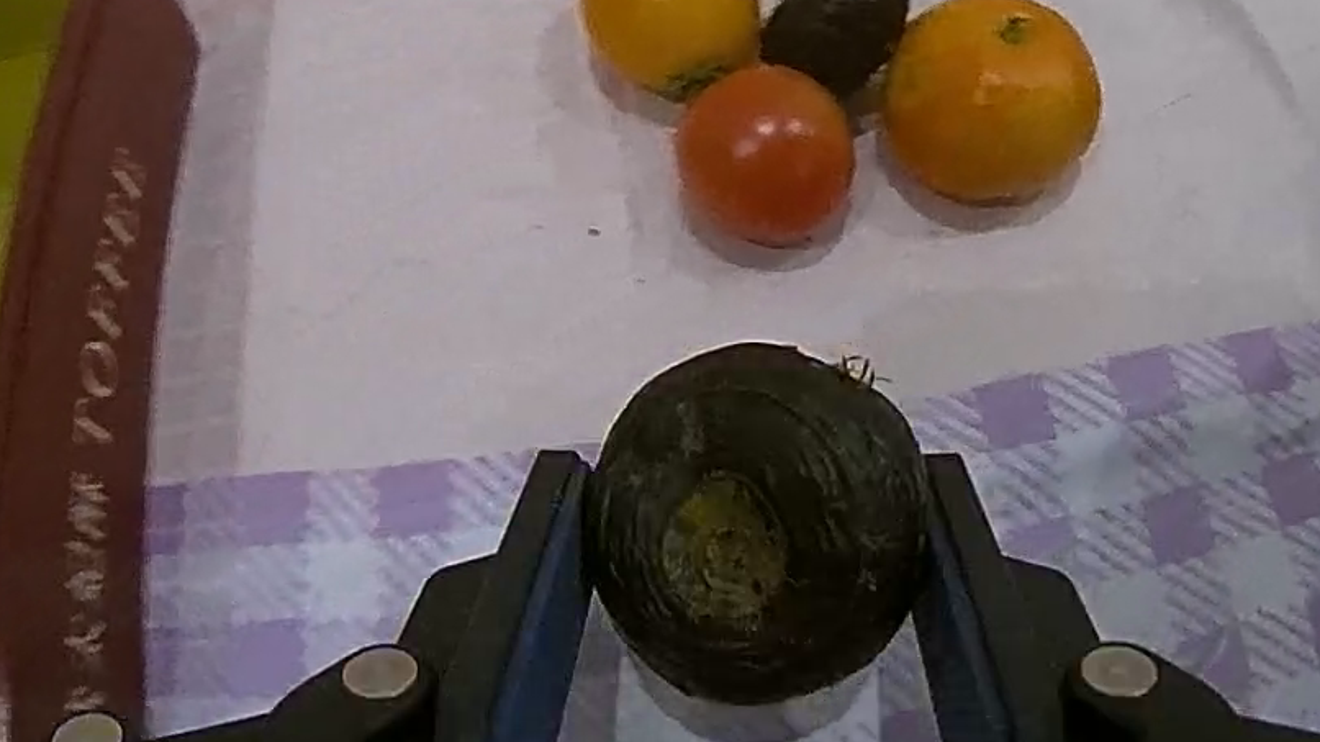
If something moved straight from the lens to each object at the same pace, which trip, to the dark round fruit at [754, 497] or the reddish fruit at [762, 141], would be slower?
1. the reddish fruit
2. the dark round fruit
1.
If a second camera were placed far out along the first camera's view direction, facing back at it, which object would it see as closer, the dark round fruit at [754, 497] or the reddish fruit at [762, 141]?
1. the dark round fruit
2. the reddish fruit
2.
